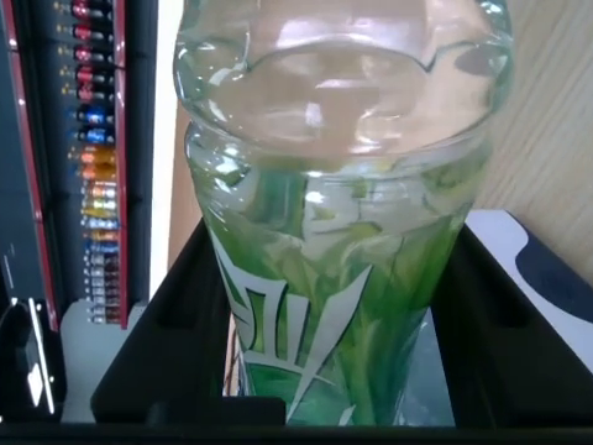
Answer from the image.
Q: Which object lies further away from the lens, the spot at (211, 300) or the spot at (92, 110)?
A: spot at (92, 110)
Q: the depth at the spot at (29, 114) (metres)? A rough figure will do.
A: 1.5
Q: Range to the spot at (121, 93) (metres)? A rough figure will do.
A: 1.5
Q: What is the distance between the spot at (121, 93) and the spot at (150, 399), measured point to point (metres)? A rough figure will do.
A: 1.6
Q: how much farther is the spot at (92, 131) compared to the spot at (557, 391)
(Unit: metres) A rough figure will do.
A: 1.5
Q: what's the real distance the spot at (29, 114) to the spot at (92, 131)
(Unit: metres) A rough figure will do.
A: 0.2
